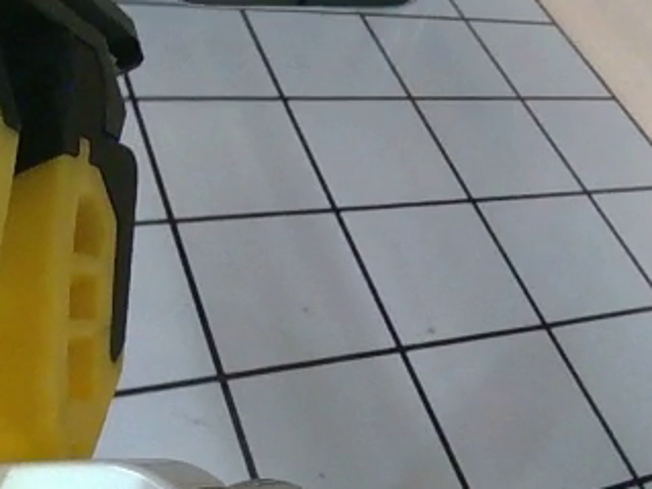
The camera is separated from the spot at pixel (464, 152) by 0.560 m.
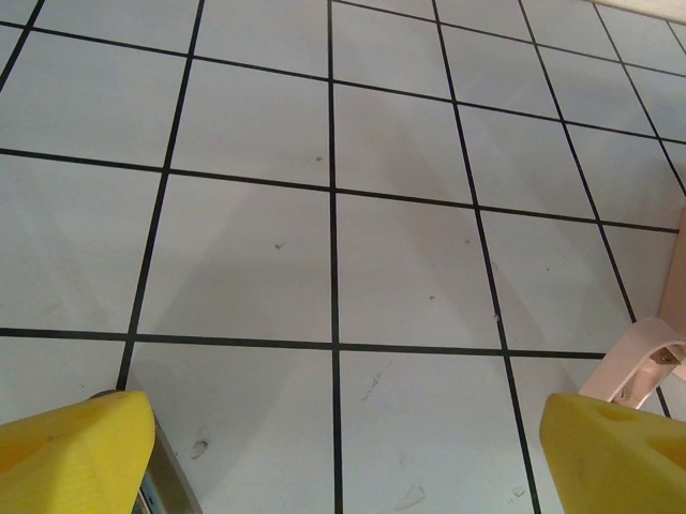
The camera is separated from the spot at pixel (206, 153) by 0.258 m.
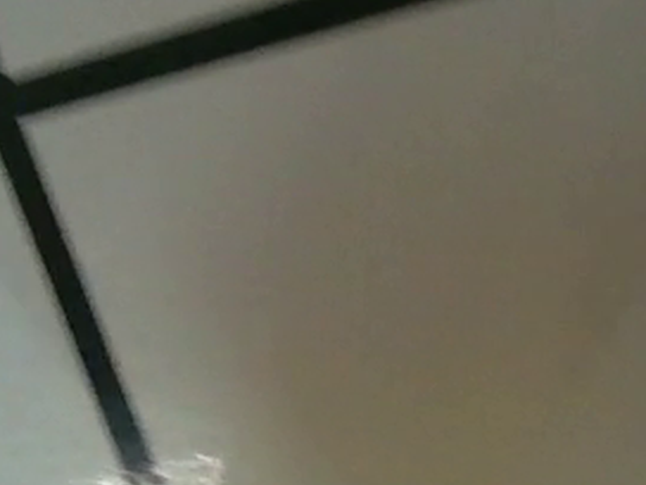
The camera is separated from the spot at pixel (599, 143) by 0.081 m.
